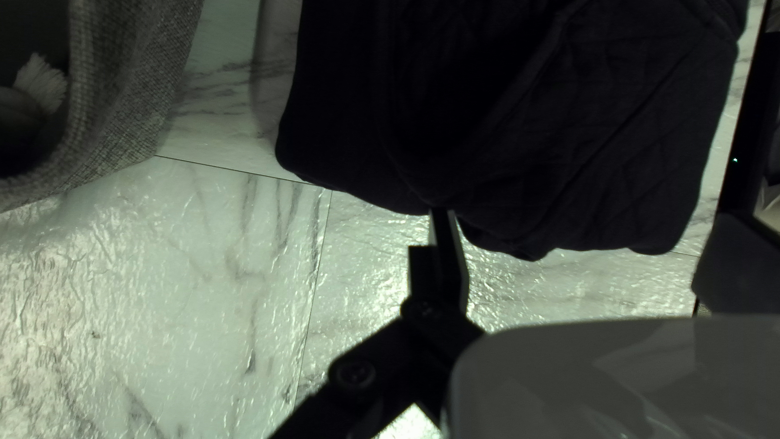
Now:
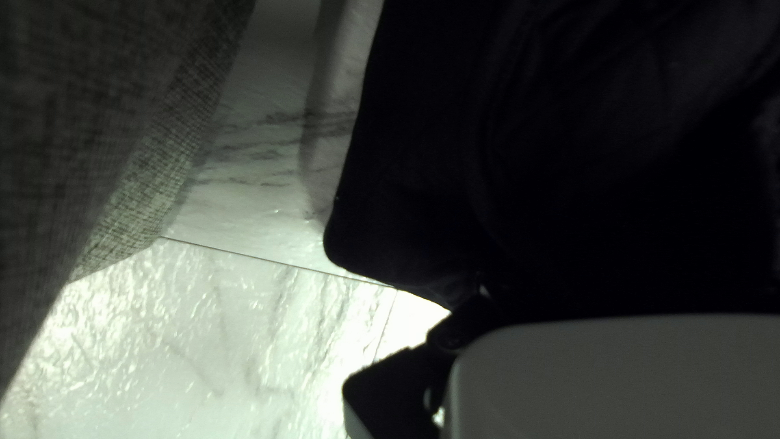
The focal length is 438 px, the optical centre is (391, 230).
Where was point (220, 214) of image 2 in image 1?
[197, 136]
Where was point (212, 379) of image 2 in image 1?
[201, 267]
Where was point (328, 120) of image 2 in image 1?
[265, 66]
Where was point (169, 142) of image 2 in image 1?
[160, 72]
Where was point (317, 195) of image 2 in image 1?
[264, 120]
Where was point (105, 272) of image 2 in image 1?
[117, 183]
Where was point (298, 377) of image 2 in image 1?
[266, 263]
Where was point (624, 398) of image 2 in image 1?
on the gripper
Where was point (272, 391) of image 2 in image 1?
[248, 275]
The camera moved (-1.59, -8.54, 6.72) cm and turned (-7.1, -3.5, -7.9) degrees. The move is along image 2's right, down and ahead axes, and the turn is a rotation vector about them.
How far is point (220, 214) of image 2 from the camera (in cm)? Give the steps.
Same point in image 1: (197, 136)
Lens distortion: small
Corrected for the turn = (197, 136) rotated by (7.1, 3.5, 7.9) degrees = (240, 56)
Disparity in y = 56 - 214 = -158 px
Pixels from centre = 56 - 230 = -174 px
Depth = (focal length × move down - pixels from centre × move ahead) / disparity = (438 × (-8.54) - (-174) × 6.72) / (-158) = (-3740.52 - (-1169.28)) / (-158) = -2571.24 / (-158) = 16.3 cm
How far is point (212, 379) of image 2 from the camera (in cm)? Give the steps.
Same point in image 1: (201, 267)
Lens distortion: small
Corrected for the turn = (201, 267) rotated by (7.1, 3.5, 7.9) degrees = (232, 189)
Disparity in y = 189 - 379 = -190 px
Pixels from centre = 189 - 230 = -41 px
Depth = (focal length × move down - pixels from centre × move ahead) / disparity = (438 × (-8.54) - (-41) × 6.72) / (-190) = (-3740.52 - (-275.52)) / (-190) = -3465 / (-190) = 18.2 cm
